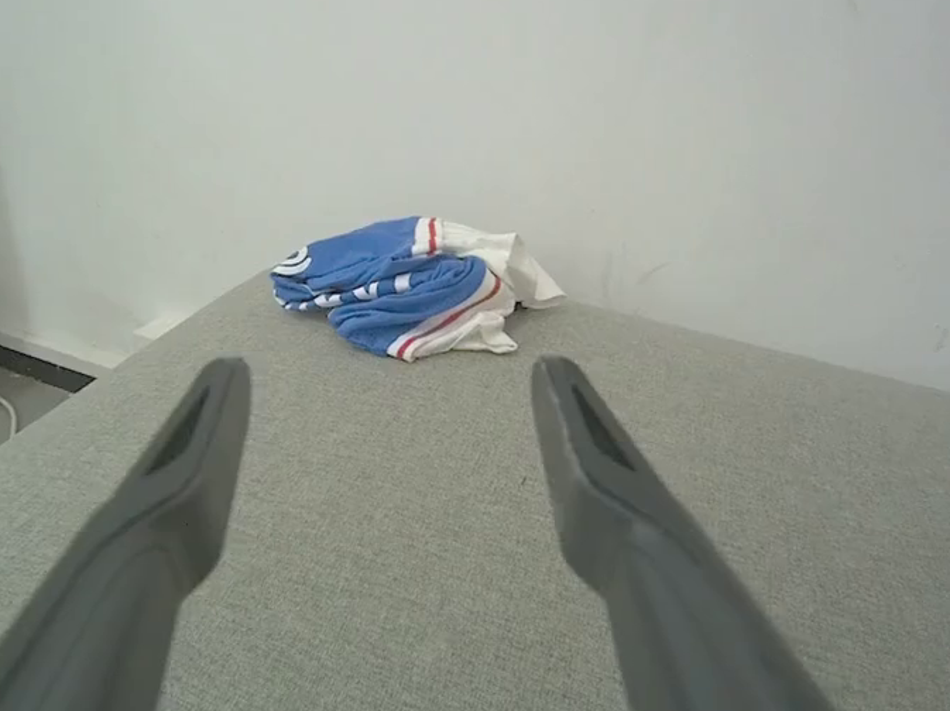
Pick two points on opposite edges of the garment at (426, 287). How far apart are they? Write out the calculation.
Physical size ~ 18.8 cm
Endpoints: (279, 301), (549, 276)
Size in the image = sqrt((549 - 279)**2 + (301 - 276)**2) = 271 px
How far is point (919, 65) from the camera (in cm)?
48.0
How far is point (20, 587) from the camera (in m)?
0.274
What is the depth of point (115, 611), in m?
0.064
